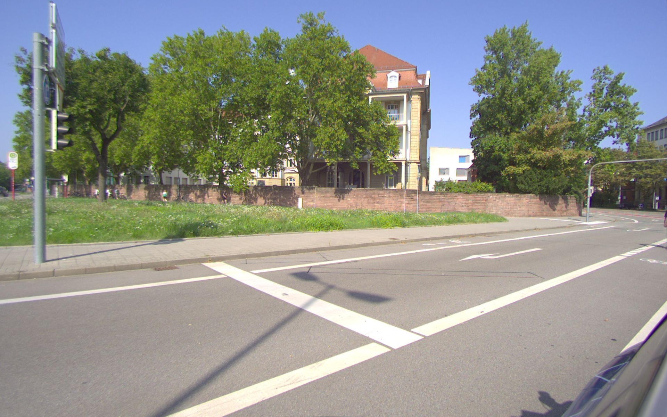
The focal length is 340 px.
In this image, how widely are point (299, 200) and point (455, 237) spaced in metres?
23.1

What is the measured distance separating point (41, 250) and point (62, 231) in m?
1.48

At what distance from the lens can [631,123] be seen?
108 ft

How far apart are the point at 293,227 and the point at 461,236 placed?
777 centimetres

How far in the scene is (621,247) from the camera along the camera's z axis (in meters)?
12.0

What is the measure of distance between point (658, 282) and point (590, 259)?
2958 millimetres

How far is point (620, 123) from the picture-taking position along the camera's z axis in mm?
33468

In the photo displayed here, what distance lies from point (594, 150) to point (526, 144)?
6.12 meters

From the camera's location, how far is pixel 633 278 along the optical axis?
7.07 meters

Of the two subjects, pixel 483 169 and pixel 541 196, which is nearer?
pixel 541 196

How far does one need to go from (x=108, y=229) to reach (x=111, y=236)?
1.10 metres

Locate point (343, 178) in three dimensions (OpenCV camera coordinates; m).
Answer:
(2.03, -3.45, 47.99)

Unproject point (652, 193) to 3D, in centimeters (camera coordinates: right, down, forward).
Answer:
(7062, -233, 7519)

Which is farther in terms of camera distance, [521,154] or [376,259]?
[521,154]

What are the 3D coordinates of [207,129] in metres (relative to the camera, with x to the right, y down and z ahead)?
(-14.30, -8.47, 40.63)

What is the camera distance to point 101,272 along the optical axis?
702cm

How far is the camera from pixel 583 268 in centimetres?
799

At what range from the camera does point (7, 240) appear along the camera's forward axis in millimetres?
8805

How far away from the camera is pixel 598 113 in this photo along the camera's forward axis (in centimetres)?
3672

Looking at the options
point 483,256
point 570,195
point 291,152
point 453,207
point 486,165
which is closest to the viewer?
point 483,256

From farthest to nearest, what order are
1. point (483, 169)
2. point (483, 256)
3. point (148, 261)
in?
point (483, 169) → point (483, 256) → point (148, 261)

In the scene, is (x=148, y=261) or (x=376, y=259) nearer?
(x=148, y=261)

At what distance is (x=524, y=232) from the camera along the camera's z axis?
17.8m
